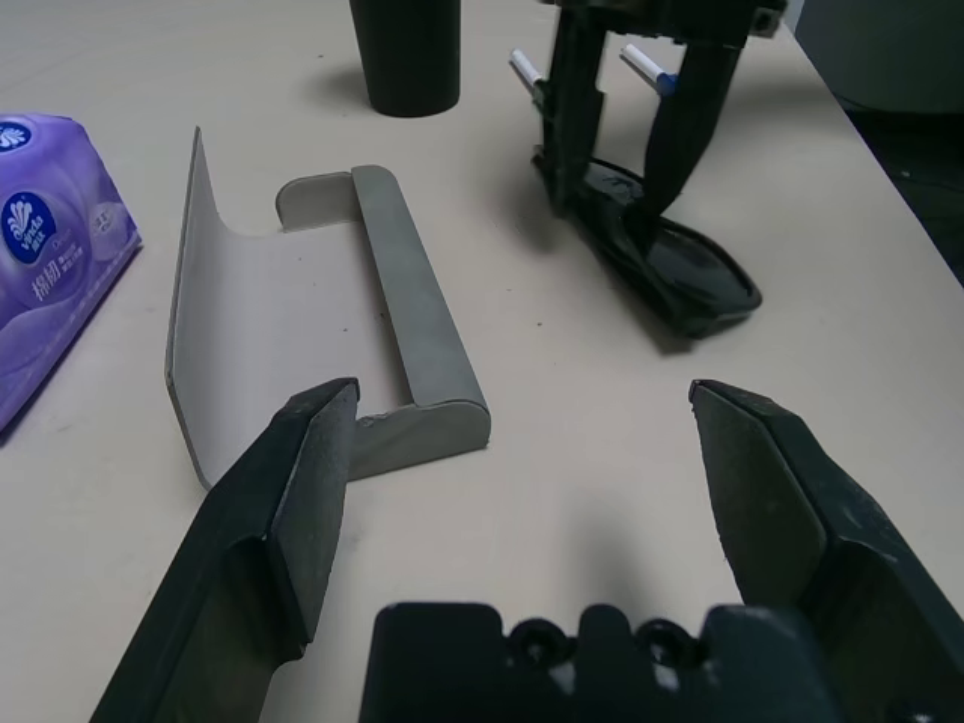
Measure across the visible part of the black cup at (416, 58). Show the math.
True size ≈ 6.2 cm
Edges: (360, 58), (460, 58)
Apparent size = 460 − 360 = 100 px
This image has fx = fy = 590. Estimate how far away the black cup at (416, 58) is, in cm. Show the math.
Distance = focal length × true size / apparent size = 590 × 6.2 / 100 = 36.6 cm
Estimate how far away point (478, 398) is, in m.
0.177
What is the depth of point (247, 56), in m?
0.476
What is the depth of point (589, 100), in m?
0.222
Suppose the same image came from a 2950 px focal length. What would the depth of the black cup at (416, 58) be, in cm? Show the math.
Distance = focal length × true size / apparent size = 2950 × 6.2 / 100 = 182.9 cm
